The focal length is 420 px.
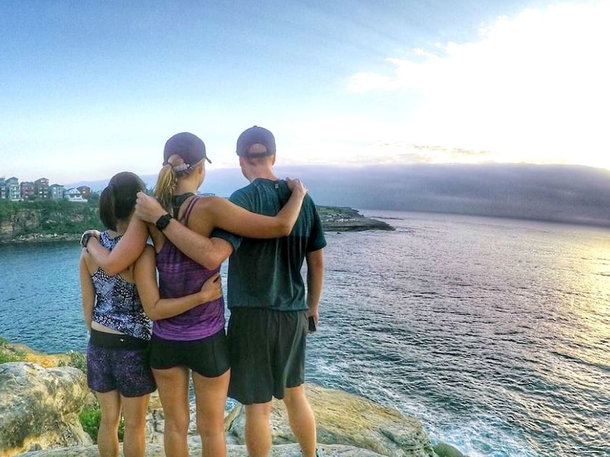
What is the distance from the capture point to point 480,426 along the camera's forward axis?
17.0 m

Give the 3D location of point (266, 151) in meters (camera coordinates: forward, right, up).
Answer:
(3.50, -0.32, 0.64)

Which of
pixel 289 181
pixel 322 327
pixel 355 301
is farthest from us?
pixel 355 301

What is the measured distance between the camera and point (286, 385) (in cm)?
374

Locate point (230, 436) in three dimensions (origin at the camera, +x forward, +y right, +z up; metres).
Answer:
(8.05, -1.43, -3.97)

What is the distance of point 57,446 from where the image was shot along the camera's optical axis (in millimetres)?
5926

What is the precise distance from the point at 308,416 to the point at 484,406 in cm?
1806

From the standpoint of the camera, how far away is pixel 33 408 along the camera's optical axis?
5.69 metres

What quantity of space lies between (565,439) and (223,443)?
18.0 metres

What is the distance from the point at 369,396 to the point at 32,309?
33663 mm

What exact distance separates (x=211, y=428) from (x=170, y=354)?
2.37ft

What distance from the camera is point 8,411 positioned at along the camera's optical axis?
17.9ft

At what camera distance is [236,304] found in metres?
3.45

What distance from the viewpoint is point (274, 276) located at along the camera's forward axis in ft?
11.3

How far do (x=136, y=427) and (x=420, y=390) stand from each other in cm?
1914

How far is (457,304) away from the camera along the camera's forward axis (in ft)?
139

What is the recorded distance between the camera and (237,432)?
8.02 meters

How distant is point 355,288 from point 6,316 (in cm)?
3321

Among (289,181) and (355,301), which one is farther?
(355,301)

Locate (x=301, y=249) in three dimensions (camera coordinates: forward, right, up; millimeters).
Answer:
(3651, -29, -178)

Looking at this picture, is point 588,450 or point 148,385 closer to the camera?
point 148,385

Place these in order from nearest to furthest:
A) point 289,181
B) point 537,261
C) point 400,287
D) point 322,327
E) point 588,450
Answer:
point 289,181 < point 588,450 < point 322,327 < point 400,287 < point 537,261

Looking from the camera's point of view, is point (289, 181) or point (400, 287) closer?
point (289, 181)
